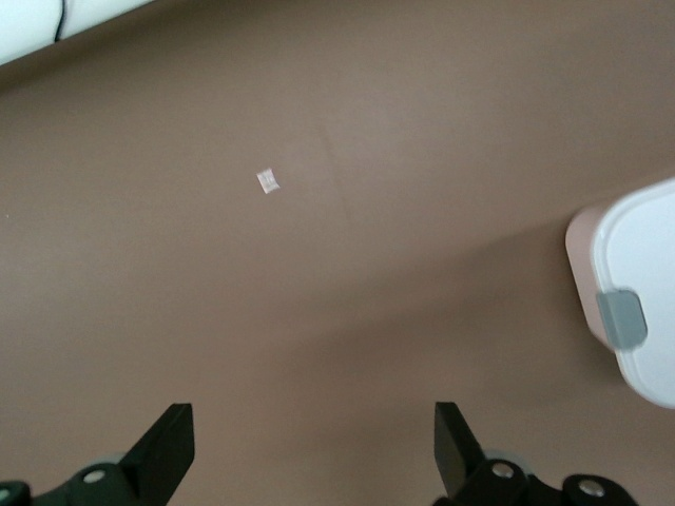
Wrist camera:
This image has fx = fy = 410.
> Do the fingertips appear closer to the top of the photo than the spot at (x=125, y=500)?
Yes
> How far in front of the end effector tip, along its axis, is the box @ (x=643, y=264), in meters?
0.248 m
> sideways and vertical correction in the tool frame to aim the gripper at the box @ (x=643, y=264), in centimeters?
Right by 31.5 cm / up by 3.4 cm
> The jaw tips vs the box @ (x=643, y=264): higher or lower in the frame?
Lower
